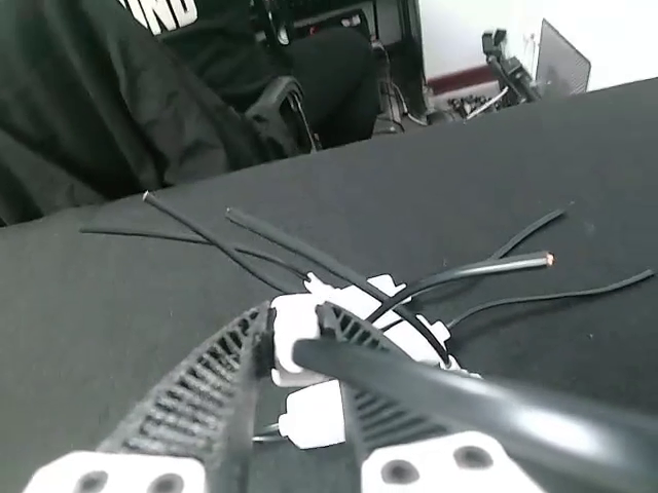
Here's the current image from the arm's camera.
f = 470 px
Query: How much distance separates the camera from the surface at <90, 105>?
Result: Approximately 51.1cm.
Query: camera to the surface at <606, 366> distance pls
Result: Roughly 25.1cm from the viewpoint.
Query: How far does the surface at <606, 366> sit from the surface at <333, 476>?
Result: About 15.8cm, straight-line.
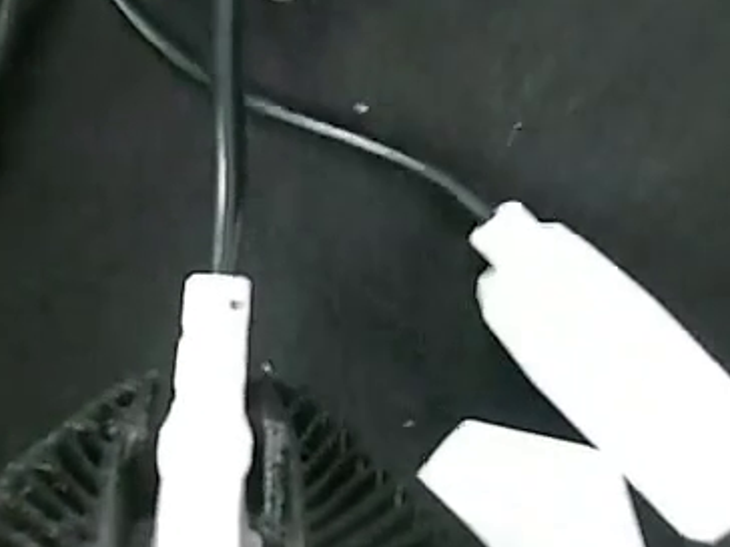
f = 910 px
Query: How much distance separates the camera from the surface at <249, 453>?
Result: Approximately 12.1cm.
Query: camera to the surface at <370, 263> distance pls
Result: Roughly 16.1cm from the viewpoint.
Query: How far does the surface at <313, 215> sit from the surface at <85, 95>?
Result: About 4.5cm, straight-line.
